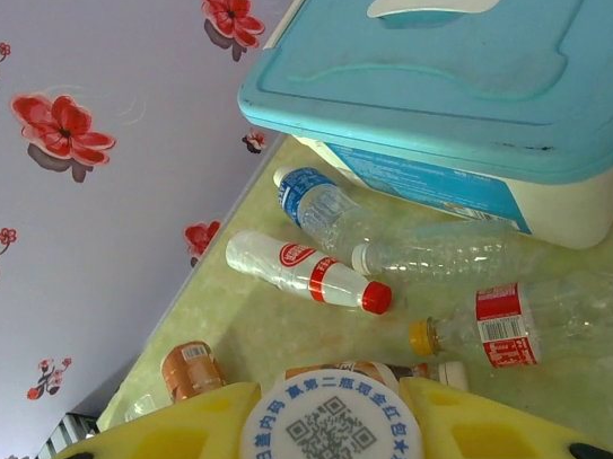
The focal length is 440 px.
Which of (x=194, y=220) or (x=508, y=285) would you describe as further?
(x=194, y=220)

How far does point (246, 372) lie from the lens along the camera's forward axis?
501 millimetres

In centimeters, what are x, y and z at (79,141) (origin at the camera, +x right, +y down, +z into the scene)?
(-28.2, -11.0, 55.3)

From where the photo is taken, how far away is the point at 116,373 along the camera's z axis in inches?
27.26

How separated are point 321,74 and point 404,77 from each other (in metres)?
0.084

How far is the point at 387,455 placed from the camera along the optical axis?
0.213ft

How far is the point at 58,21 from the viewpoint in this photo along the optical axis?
499 mm

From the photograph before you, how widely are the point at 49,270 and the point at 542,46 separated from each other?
59.8 centimetres

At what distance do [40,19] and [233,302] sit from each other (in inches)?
15.29

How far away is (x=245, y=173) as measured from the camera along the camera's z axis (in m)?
0.723

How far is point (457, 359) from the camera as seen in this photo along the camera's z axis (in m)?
0.371

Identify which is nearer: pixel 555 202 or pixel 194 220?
pixel 555 202

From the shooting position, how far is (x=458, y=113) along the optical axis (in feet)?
0.870

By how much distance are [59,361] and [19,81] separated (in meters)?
0.376

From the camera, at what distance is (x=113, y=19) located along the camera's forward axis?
532 millimetres

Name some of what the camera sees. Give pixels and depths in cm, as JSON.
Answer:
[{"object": "white cap", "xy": [327, 444], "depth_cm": 6.7}]

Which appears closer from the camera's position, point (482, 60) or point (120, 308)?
point (482, 60)

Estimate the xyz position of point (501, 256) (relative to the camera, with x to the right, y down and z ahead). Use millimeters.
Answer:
(169, 23, 372)
